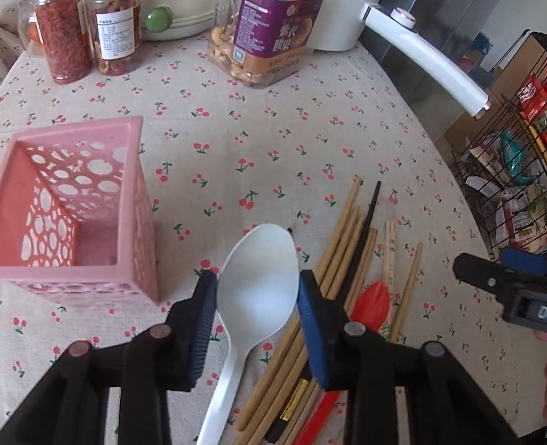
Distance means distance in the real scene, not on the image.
**Question:** Tell me the distance between pixel (305, 155) and pixel (225, 201).
**Answer:** 93 mm

**Question:** does the camera sit more than 100 mm from pixel (316, 188)
(Y/N)
**Answer:** Y

**Question:** depth from camera for pixel (305, 155)
**Answer:** 258 mm

**Question:** Range to pixel (127, 385)?
**Answer:** 53 mm

